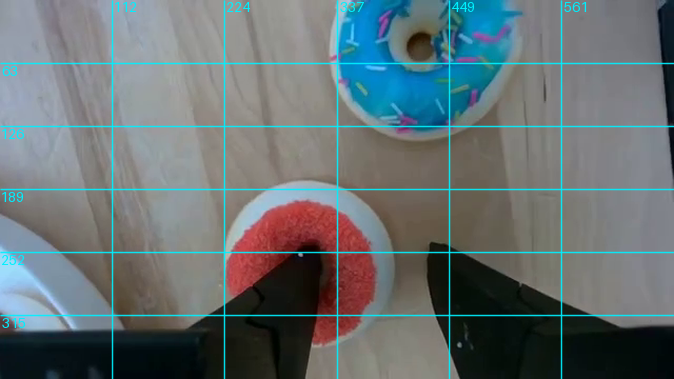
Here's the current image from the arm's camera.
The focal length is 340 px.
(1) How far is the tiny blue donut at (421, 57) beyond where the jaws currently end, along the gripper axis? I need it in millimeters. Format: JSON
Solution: {"value_mm": 6}
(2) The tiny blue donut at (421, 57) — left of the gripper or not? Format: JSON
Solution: {"value": false}
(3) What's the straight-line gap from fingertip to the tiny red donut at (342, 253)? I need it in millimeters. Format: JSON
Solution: {"value_mm": 13}
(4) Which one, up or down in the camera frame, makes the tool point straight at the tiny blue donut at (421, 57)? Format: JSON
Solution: {"value": "up"}
